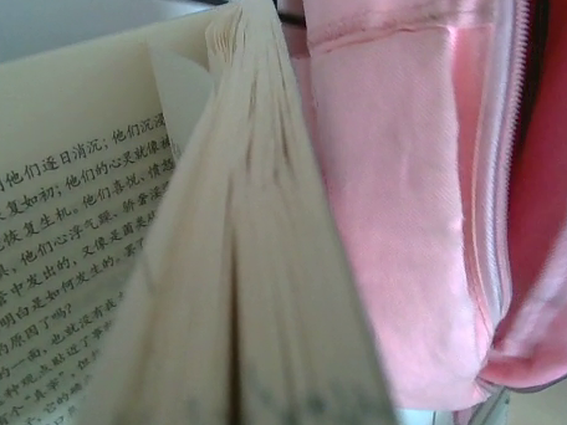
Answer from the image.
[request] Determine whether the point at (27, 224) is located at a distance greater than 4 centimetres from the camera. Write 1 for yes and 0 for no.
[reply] 1
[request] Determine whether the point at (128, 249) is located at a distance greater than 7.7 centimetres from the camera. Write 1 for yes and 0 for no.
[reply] 1
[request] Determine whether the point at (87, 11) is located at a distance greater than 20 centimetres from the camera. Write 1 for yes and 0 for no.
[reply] 0
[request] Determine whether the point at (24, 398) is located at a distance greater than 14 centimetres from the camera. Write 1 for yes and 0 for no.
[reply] 0
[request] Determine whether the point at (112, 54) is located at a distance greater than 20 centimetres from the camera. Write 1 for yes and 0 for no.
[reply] 0
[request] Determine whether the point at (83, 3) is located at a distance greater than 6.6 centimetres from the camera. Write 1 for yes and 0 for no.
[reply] 1
